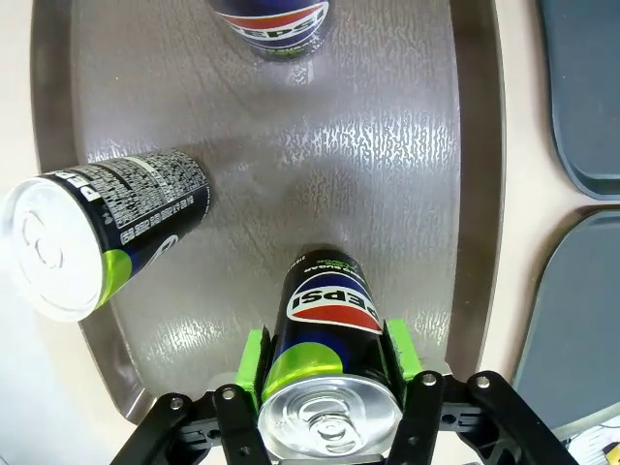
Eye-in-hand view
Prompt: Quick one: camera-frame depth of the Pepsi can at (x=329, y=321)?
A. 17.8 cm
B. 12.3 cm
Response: B

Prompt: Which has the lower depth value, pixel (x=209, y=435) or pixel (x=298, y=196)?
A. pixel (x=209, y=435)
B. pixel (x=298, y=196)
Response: A

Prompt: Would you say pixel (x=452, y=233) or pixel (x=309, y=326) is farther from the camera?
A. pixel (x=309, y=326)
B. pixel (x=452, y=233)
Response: B

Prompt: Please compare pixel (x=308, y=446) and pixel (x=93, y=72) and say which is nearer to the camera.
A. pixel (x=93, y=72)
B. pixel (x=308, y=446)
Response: B

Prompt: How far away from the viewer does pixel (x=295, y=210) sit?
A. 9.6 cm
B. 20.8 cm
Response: B

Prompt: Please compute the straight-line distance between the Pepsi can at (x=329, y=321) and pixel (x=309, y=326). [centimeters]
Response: 0.8 cm

